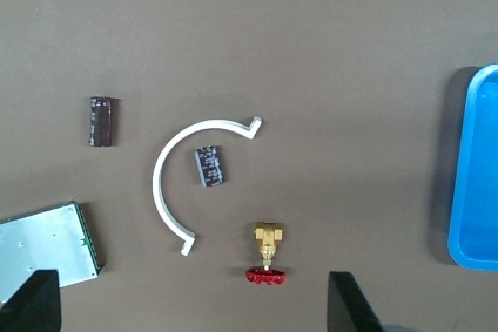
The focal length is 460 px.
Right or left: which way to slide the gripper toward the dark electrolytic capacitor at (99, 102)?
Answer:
Confirmed: left.
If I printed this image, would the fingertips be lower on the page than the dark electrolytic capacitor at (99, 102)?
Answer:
Yes.
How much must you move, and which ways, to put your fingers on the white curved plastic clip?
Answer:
Roughly 1.7 inches to the right, 0.7 inches up and 15.9 inches forward.
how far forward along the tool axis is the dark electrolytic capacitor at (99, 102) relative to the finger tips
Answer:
15.9 inches.
